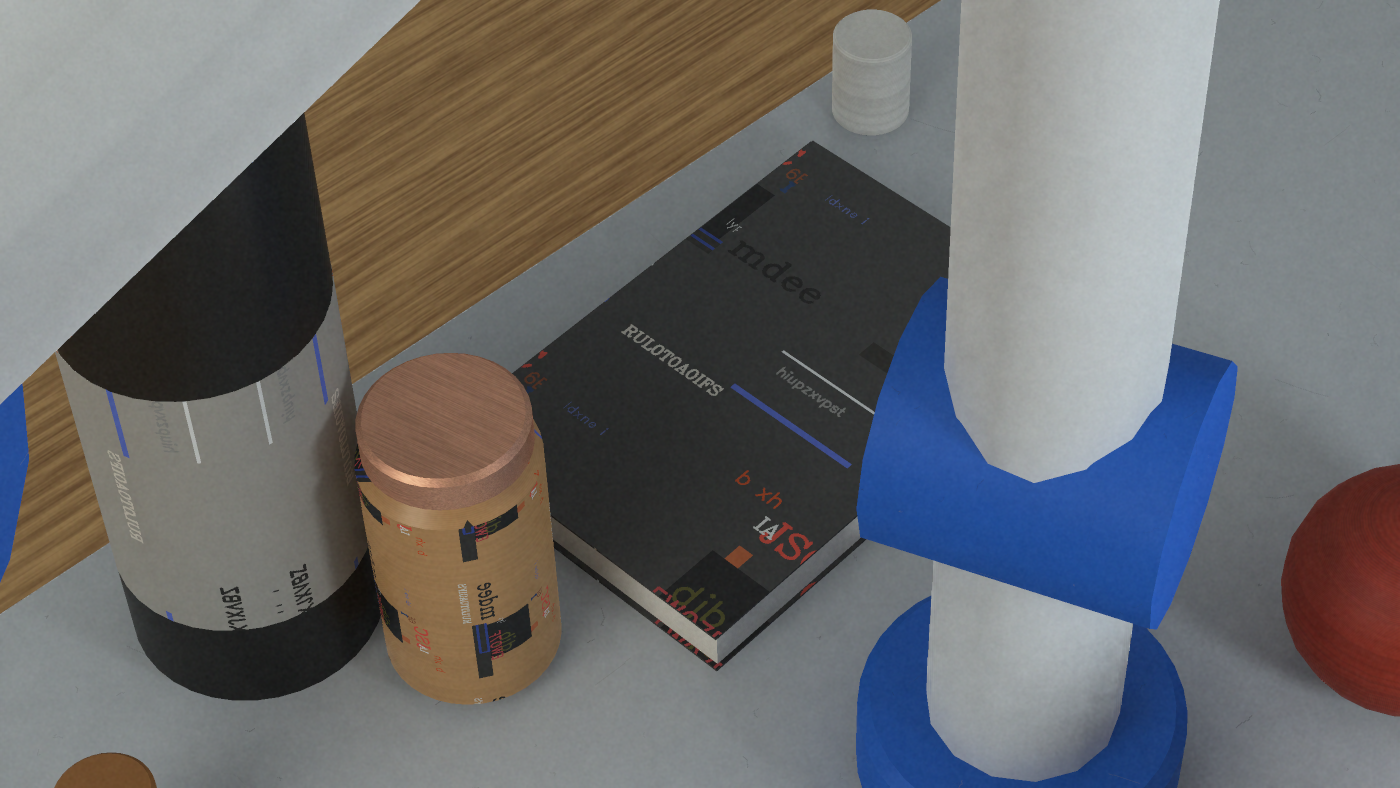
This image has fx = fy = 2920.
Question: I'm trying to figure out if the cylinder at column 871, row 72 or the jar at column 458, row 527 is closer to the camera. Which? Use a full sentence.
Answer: Weighing the cylinder at column 871, row 72 against the jar at column 458, row 527 for camera distance, the nearer is the jar.

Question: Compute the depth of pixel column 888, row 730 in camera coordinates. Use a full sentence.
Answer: From the viewpoint of this photo, pixel column 888, row 730 is 36.6 inches away.

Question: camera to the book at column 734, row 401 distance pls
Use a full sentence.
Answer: Judging by eye, the book at column 734, row 401 is 41.1 inches from the camera.

